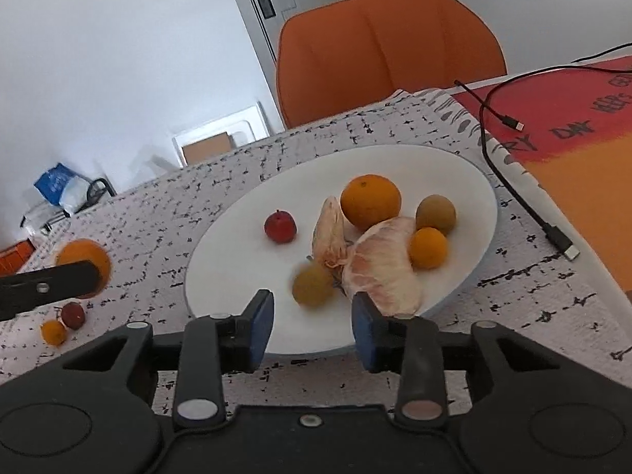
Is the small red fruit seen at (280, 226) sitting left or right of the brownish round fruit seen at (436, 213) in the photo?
Left.

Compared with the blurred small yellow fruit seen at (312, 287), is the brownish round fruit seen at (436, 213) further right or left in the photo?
Right.

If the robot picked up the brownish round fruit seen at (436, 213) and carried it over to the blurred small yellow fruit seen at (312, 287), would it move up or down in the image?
Down.

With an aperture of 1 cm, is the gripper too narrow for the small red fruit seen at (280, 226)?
Yep.

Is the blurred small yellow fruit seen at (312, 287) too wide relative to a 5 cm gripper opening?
Nope.

